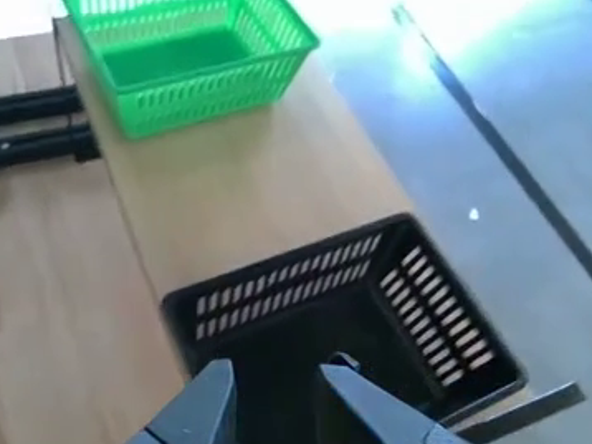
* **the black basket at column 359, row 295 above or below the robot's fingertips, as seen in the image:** above
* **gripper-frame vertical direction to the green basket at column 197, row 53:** up
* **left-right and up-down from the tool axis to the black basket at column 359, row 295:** right: 73 mm; down: 70 mm
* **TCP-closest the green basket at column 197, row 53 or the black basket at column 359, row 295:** black basket
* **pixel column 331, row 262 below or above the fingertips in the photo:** above
